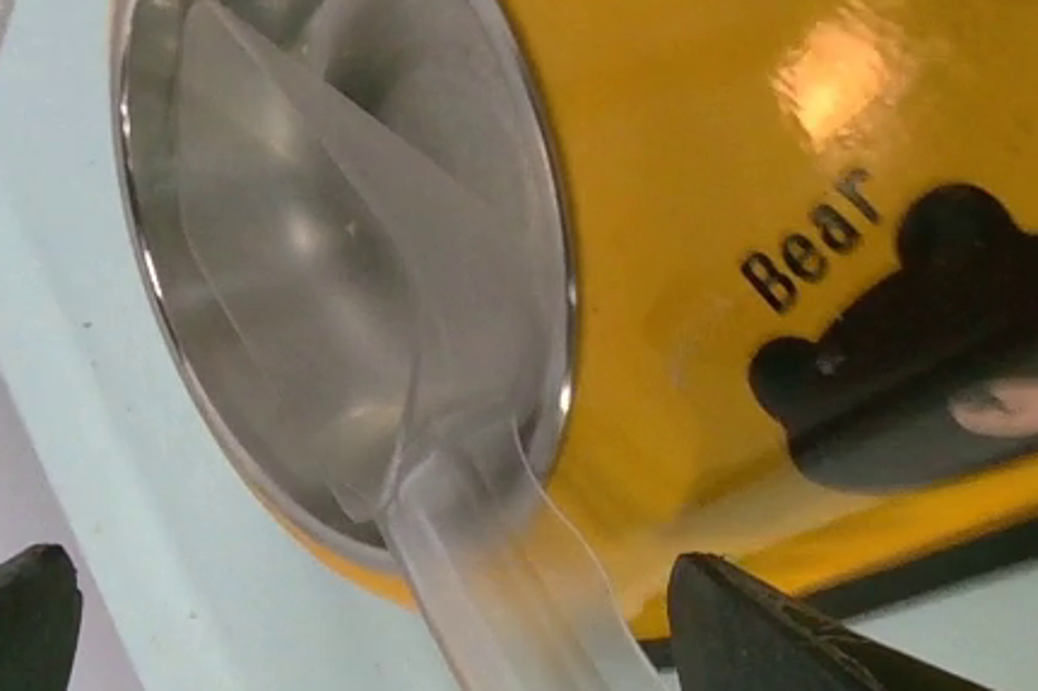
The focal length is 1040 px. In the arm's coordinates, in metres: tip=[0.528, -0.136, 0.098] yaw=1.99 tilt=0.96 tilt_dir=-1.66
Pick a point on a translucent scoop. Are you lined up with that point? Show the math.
Translucent scoop: at (468, 516)
Going straight down, the gripper lands at: (487, 514)
Offset right in the image ≈ -0.003 m
Offset up in the image ≈ -0.001 m
Image right, in the arm's axes = (cos(yaw), sin(yaw)) = (cos(1.99), sin(1.99)) = (-0.407, 0.913)
Image up, in the arm's axes = (-sin(yaw), cos(yaw)) = (-0.913, -0.407)
Move = offset right × image right + offset up × image up = -0.003 × (-0.407, 0.913) + (-0.001) × (-0.913, -0.407) = (0.002, -0.002) m
New position = tip + move = (0.528, -0.136) + (0.002, -0.002) = (0.530, -0.138) m
Length of the move = √(0.002² + (-0.002)²) = 0.003 m
Lined up (within 0.02 m)? 0.003 < 0.02, so yes
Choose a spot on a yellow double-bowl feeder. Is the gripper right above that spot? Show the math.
Yellow double-bowl feeder: at (887, 155)
Going straight down, the gripper lands at: (487, 514)
Offset right in the image ≈ 0.046 m
Offset up in the image ≈ 0.062 m
Image right, in the arm's axes = (cos(yaw), sin(yaw)) = (cos(1.99), sin(1.99)) = (-0.407, 0.913)
Image up, in the arm's axes = (-sin(yaw), cos(yaw)) = (-0.913, -0.407)
Move = offset right × image right + offset up × image up = 0.046 × (-0.407, 0.913) + 0.062 × (-0.913, -0.407) = (-0.075, 0.017) m
New position = tip + move = (0.528, -0.136) + (-0.075, 0.017) = (0.453, -0.119) m
Length of the move = √((-0.075)² + 0.017²) = 0.077 m
Lined up (within 0.02 m)? 0.077 ≥ 0.02, so no
